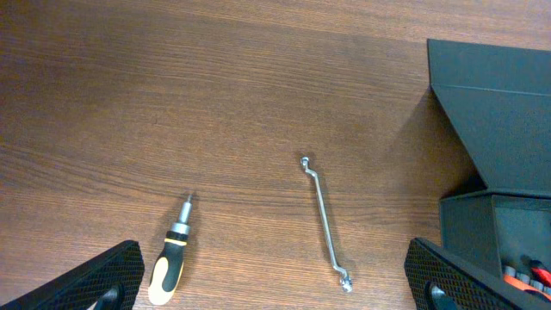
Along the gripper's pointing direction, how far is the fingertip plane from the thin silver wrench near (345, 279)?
15.2 centimeters
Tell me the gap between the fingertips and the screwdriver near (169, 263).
24.6 centimeters
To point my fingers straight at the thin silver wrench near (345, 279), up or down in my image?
down
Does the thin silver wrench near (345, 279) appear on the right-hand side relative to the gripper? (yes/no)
yes
